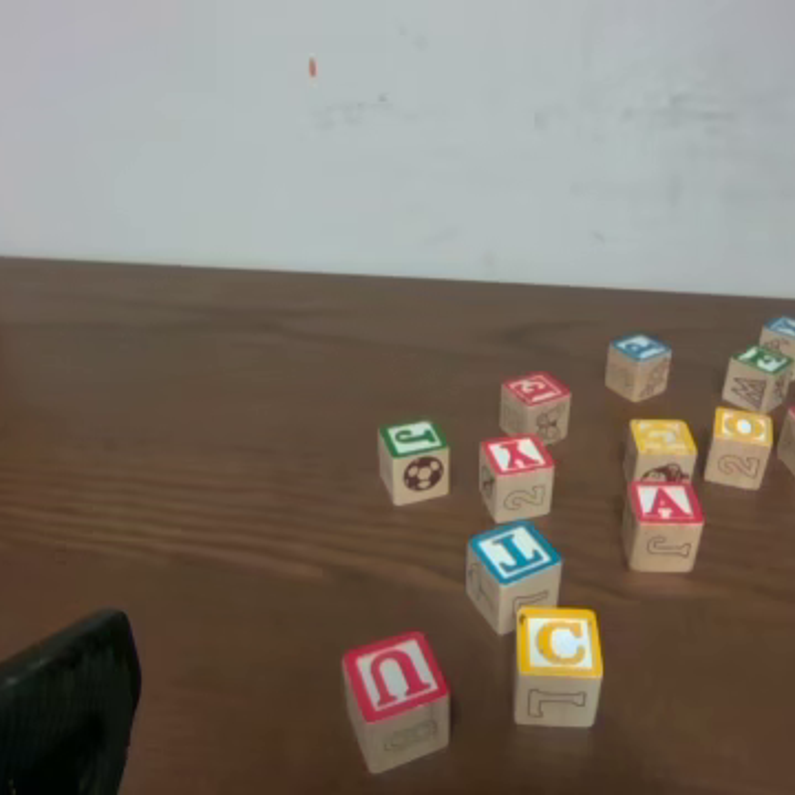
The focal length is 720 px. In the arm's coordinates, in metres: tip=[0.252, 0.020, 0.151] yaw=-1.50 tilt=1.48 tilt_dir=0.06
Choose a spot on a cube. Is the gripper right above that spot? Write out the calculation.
Cube: pixel (511, 559)
Where the gripper would land: below the image
Offset right in the image ≈ 0.023 m
Offset up in the image ≈ 0.154 m
Image right, in the arm's axes = (cos(yaw), sin(yaw)) = (cos(-1.50), sin(-1.50)) = (0.071, -0.997)
Image up, in the arm's axes = (-sin(yaw), cos(yaw)) = (0.997, 0.071)
Move = offset right · image right + offset up · image up = 0.023 · (0.071, -0.997) + 0.154 · (0.997, 0.071) = (0.155, -0.012) m
New position = tip + move = (0.252, 0.020) + (0.155, -0.012) = (0.407, 0.008) m
Length of the move = √(0.155² + (-0.012)²) = 0.155 m
Lined up (within 0.02 m)? 0.155 ≥ 0.02, so no
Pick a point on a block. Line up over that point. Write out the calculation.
Block: pixel (398, 687)
Where the gripper would land: below the image
Offset right in the image ≈ -0.019 m
Offset up in the image ≈ 0.093 m
Image right, in the arm's axes = (cos(yaw), sin(yaw)) = (cos(-1.50), sin(-1.50)) = (0.071, -0.997)
Image up, in the arm's axes = (-sin(yaw), cos(yaw)) = (0.997, 0.071)
Move = offset right · image right + offset up · image up = -0.019 · (0.071, -0.997) + 0.093 · (0.997, 0.071) = (0.091, 0.026) m
New position = tip + move = (0.252, 0.020) + (0.091, 0.026) = (0.343, 0.046) m
Length of the move = √(0.091² + 0.026²) = 0.095 m
Lined up to begin with (within 0.02 m)? 0.095 ≥ 0.02, so no
